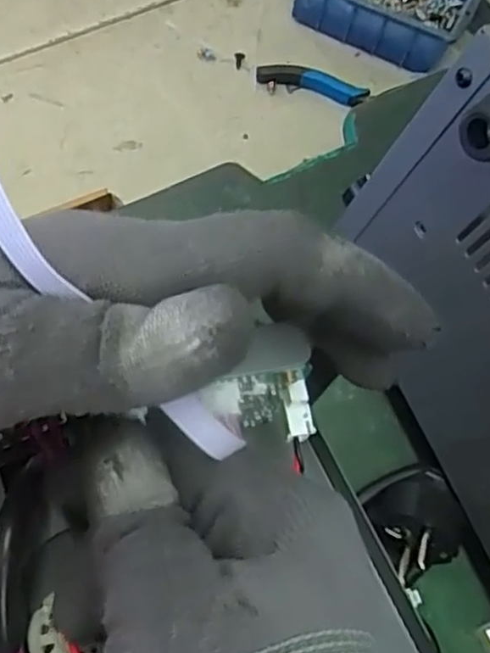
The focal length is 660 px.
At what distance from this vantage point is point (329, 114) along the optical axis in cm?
55.1

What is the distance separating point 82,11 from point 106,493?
49.2 cm

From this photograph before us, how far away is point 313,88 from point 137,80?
14.8cm

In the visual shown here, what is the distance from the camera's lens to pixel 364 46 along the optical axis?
56.4 centimetres

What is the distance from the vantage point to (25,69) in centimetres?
52.2

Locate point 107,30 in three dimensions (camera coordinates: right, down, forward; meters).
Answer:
(-0.119, -0.257, 0.546)

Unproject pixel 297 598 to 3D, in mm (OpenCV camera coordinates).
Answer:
(11, 60, 159)

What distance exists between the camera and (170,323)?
6.07 inches

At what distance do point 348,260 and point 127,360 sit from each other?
0.06m

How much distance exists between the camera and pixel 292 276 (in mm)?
173

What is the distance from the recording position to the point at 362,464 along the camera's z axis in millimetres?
379

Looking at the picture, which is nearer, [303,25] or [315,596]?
[315,596]

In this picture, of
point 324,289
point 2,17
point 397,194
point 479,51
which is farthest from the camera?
point 2,17

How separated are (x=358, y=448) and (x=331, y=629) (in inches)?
8.80

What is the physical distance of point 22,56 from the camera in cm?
52.5

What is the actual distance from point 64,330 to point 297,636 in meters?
0.08

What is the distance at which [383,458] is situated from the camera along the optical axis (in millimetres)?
377

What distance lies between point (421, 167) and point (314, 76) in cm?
28.8

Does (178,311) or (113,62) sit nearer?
(178,311)

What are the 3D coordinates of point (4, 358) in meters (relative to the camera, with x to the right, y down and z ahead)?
(-0.054, 0.007, 0.148)

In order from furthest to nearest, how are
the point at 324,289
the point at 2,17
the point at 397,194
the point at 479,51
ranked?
the point at 2,17 → the point at 397,194 → the point at 479,51 → the point at 324,289

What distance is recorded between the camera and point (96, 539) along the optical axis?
183mm

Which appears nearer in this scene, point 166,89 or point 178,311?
point 178,311
